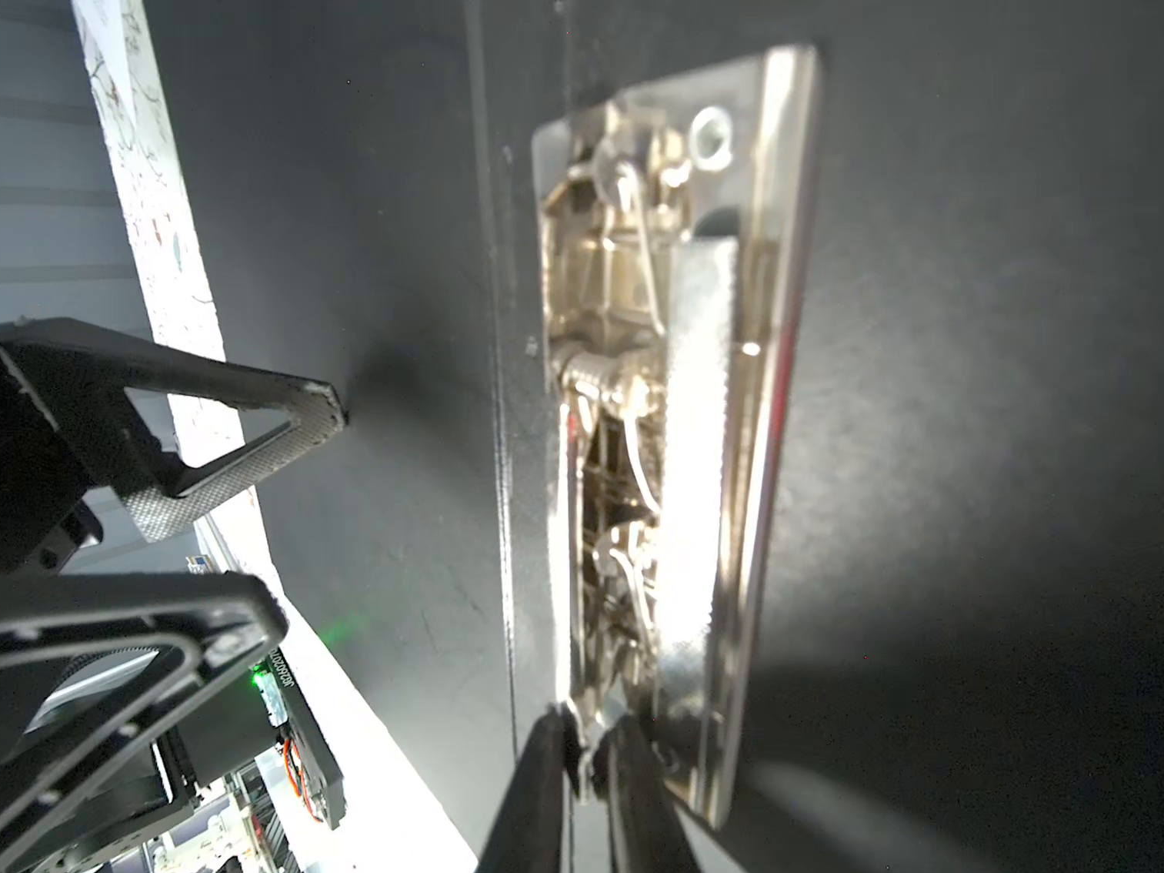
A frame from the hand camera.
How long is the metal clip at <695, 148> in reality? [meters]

0.088m

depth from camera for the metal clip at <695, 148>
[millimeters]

59mm

